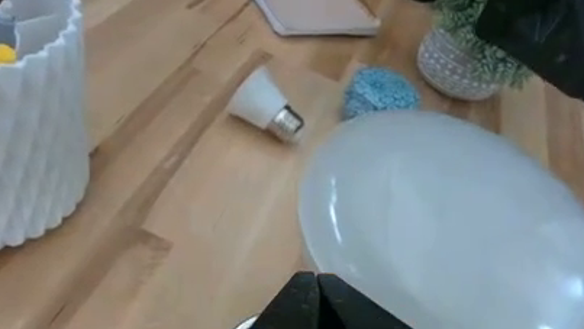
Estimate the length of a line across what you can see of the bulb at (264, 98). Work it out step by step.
True span ≈ 5.3 cm
Edges: (240, 86), (301, 118)
Span in the image = √((301 − 240)² + (118 − 86)²) = 69 px
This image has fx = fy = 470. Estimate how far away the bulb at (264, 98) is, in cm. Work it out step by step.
Depth = focal length × true span ÷ span in the image = 470 × 5.3 ÷ 69 = 36.1 cm
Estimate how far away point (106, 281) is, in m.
0.27
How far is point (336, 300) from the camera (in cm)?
8.8
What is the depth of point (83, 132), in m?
0.26
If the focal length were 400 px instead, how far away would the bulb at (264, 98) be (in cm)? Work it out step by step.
Depth = focal length × true span ÷ span in the image = 400 × 5.3 ÷ 69 = 30.7 cm
